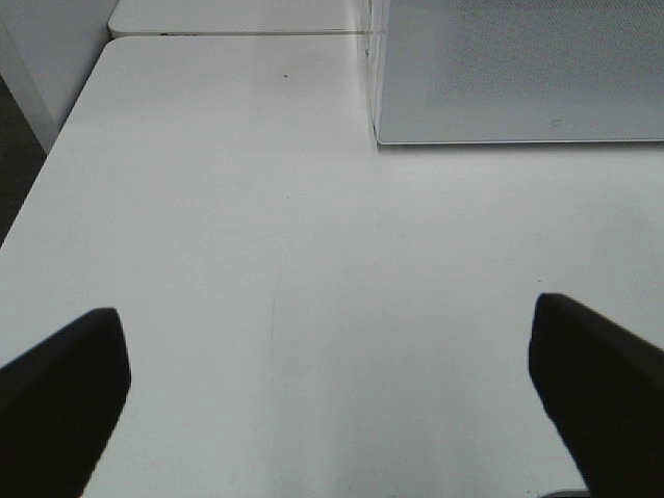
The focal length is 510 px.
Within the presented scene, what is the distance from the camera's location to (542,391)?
0.392ft

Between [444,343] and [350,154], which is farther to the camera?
[350,154]

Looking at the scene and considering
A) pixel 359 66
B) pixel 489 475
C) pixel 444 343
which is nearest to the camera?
pixel 489 475

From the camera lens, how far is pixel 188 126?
57.2 centimetres

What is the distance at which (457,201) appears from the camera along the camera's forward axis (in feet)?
1.630

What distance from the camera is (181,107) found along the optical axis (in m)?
0.594

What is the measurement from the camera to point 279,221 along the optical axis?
483 mm

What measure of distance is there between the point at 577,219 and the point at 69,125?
543mm

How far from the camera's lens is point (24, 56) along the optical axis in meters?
0.513

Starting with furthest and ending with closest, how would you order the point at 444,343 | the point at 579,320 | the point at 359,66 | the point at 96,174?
the point at 359,66
the point at 96,174
the point at 444,343
the point at 579,320

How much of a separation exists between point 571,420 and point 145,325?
0.367 metres

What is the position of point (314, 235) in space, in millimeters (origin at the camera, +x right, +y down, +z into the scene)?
(-16, -13, 472)

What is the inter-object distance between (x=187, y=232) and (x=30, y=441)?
1.315 ft

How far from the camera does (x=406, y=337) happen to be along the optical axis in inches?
16.05

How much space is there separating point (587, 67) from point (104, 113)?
0.509m

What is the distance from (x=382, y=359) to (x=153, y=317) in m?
0.187

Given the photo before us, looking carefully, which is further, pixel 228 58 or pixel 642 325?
pixel 228 58

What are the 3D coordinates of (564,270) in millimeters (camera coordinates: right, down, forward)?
(199, 18, 446)

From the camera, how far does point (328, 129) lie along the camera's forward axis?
0.567 m

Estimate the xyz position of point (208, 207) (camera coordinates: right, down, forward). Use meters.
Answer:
(-0.119, -0.040, 0.495)

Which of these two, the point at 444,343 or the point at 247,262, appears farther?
the point at 247,262

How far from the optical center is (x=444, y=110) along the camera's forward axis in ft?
1.637
